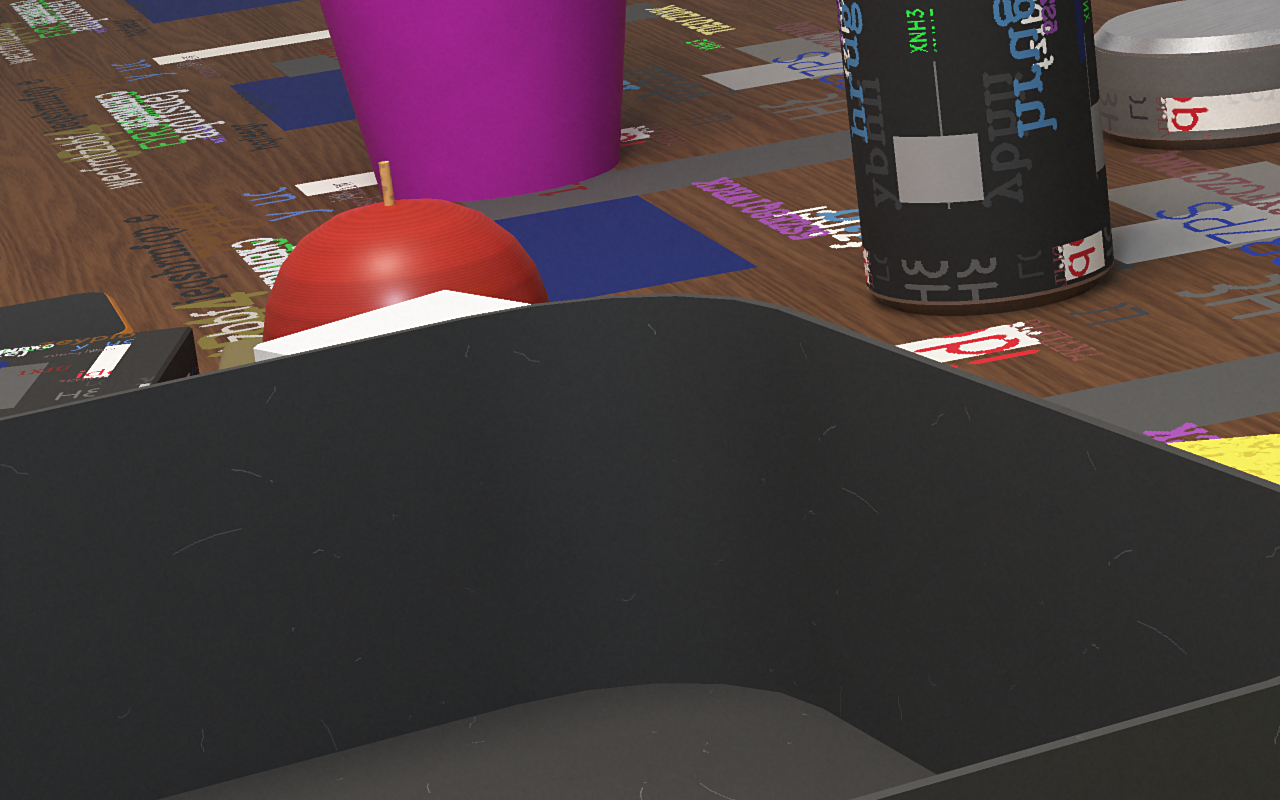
- the spot at (1110, 195) to the spot at (593, 54) straight line (cm): 19.6
- the spot at (491, 38) to the spot at (733, 483) straight line (cm): 50.9
- the spot at (1042, 452) to the spot at (1194, 664) straight line (cm): 4.6
- nearer of the spot at (1198, 466) and the spot at (491, 38): spot at (1198, 466)
- depth margin the spot at (733, 483) over the spot at (1194, 664) (cm): 13.0
- the spot at (1110, 195) depth value (cm): 103.4
- depth reading for the spot at (593, 54) (cm): 114.4
